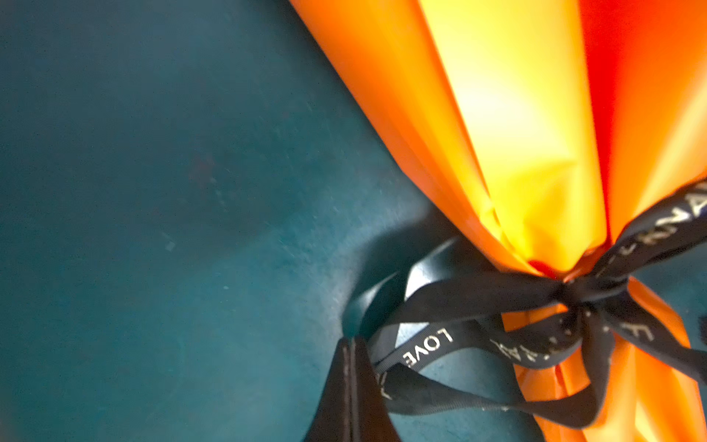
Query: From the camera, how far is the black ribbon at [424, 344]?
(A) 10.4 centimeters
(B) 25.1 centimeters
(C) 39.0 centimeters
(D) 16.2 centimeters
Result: (D)
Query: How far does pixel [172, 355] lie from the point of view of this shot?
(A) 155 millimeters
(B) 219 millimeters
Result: (A)
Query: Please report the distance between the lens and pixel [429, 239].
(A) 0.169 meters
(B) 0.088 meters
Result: (A)
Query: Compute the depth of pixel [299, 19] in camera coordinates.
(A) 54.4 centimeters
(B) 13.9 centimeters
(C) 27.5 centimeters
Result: (B)
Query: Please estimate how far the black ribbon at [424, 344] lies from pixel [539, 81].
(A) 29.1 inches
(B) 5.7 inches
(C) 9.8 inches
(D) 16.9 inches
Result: (B)
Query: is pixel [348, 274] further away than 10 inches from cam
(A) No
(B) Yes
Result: (A)
